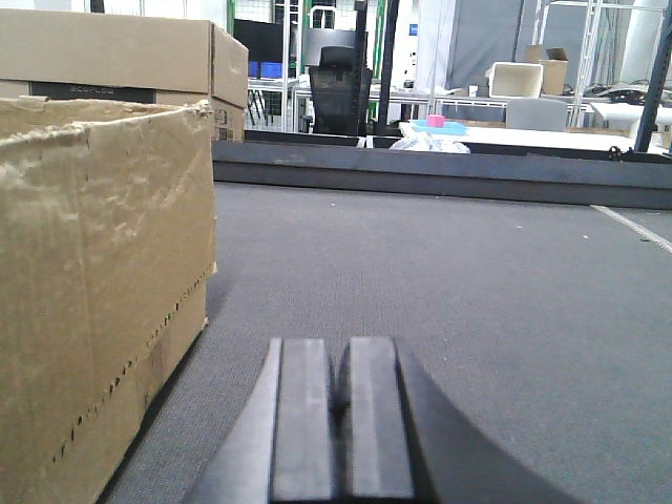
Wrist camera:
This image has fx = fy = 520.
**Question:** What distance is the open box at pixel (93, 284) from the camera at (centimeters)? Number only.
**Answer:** 24.7

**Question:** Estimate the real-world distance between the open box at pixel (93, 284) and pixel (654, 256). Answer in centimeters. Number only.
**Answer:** 72.0

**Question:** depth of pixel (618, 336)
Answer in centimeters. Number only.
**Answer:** 49.5

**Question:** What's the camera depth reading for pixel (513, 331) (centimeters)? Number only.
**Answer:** 49.7

